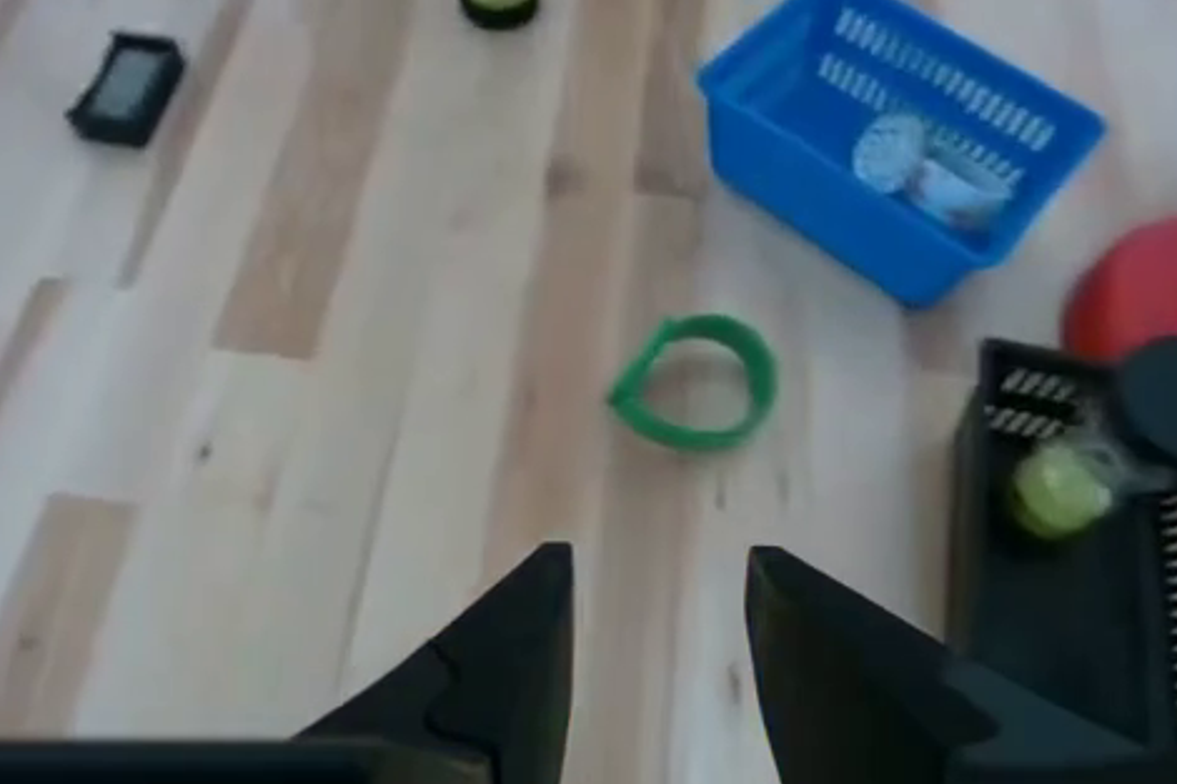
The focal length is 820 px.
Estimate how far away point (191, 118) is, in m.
0.41
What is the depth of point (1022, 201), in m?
0.36
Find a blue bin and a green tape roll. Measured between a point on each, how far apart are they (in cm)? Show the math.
Blue bin: pixel (847, 58), depth ~ 42.2 cm
Green tape roll: pixel (709, 326), depth ~ 35.1 cm
Difference in the image plane ~ 17.2 cm
Depth difference = 42.2 - 35.1 = 7.1 cm
Total distance = sqrt(difference in the image plane**2 + depth difference**2) = sqrt(17.2**2 + 7.1**2) = 18.6 cm
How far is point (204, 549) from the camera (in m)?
0.32
